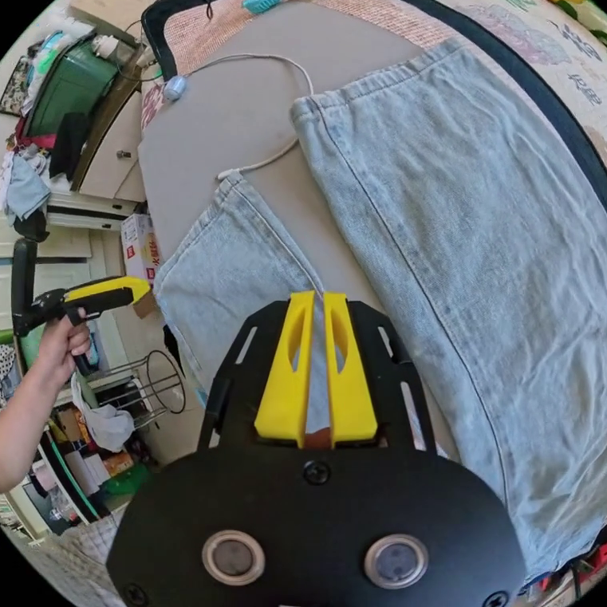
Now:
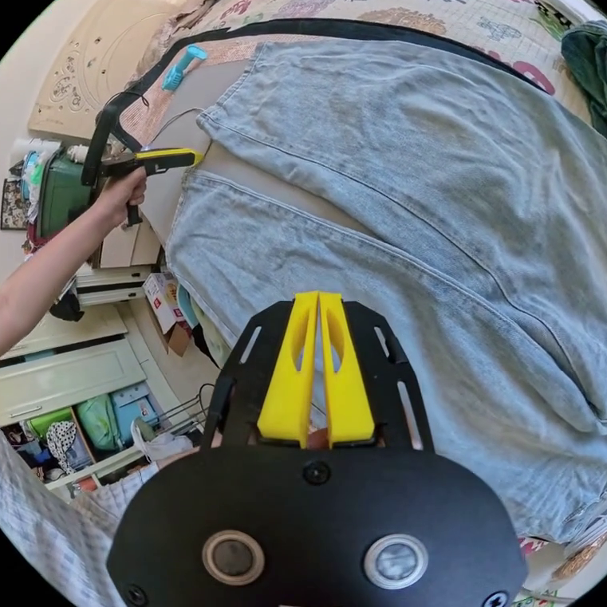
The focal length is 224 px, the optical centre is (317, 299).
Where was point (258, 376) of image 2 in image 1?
on the gripper
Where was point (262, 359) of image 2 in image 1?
on the gripper
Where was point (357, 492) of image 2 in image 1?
on the gripper
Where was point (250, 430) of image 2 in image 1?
on the gripper
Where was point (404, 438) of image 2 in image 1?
on the gripper
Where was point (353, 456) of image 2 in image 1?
on the gripper
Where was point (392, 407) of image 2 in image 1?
on the gripper
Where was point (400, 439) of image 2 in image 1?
on the gripper
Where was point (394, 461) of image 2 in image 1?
on the gripper
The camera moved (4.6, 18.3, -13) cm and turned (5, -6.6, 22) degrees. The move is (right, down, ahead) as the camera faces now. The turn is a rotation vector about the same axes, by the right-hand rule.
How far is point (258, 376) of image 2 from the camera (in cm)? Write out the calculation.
Same point in image 1: it moves with the camera, so can't triangulate
Depth by eye ~ 7.4 cm
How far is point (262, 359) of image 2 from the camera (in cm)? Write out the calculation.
Same point in image 1: it moves with the camera, so can't triangulate
Depth by eye ~ 8.0 cm
